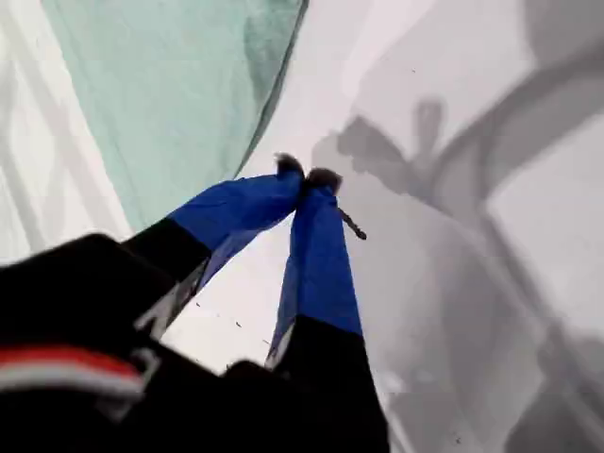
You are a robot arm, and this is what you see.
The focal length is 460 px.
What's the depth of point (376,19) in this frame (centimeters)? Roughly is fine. 18 cm, roughly.
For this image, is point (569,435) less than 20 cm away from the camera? yes
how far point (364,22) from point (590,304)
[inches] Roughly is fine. My estimate is 5 in.
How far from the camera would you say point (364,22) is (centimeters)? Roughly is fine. Approximately 18 cm.
